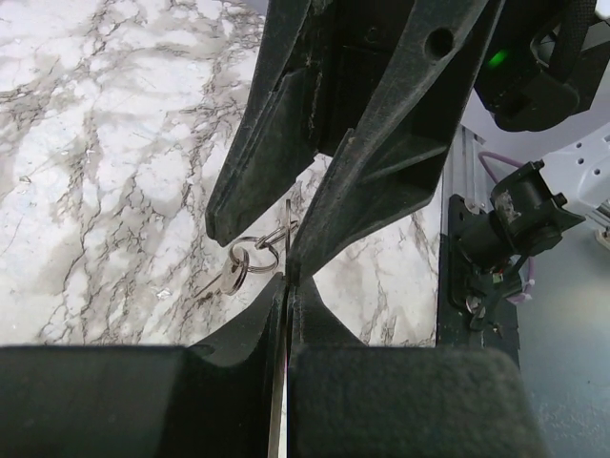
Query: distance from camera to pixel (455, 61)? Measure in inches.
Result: 5.0
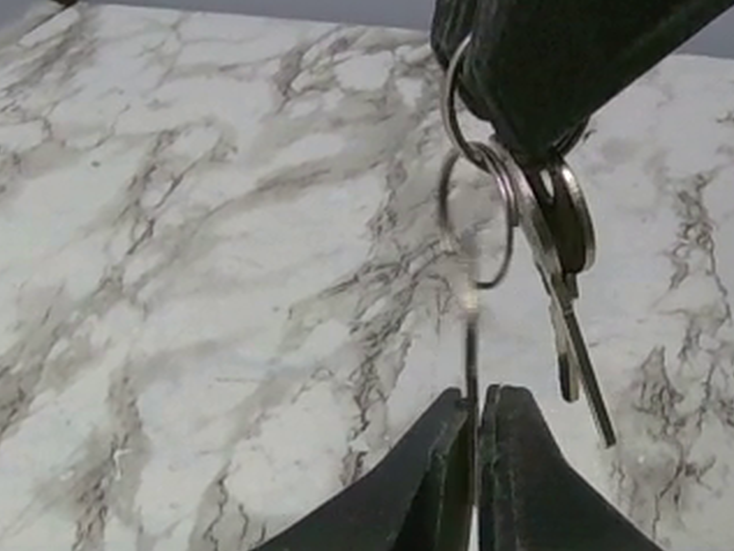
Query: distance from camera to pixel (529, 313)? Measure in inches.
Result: 15.7
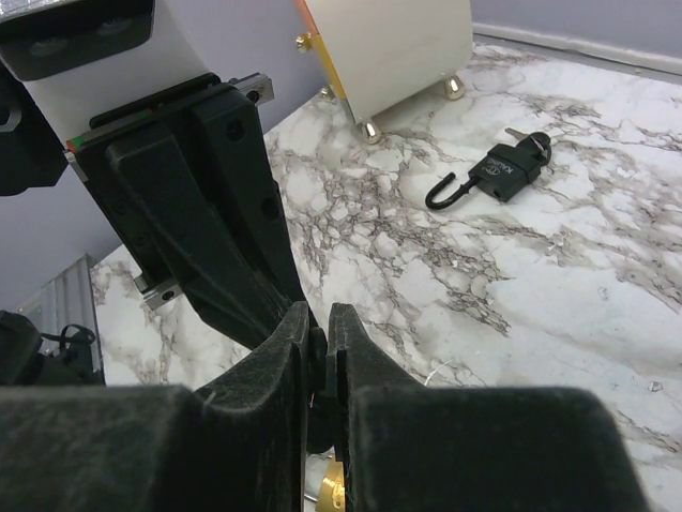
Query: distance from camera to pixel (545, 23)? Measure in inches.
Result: 22.7
